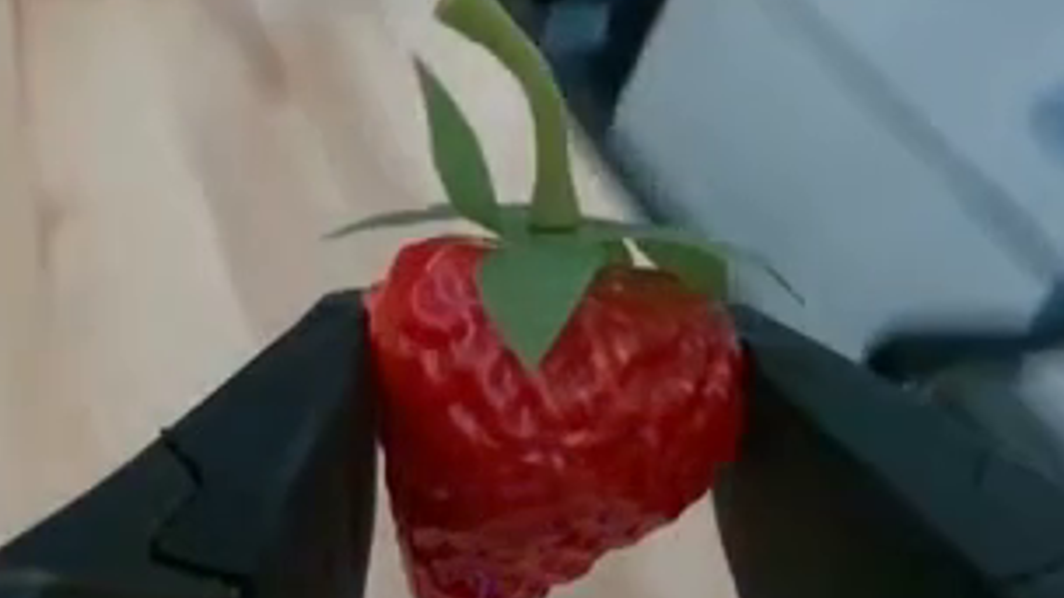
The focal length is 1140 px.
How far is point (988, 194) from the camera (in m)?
2.193
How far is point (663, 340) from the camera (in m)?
0.088
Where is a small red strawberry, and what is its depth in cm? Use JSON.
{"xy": [554, 351], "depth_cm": 8.8}
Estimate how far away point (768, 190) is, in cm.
197.3
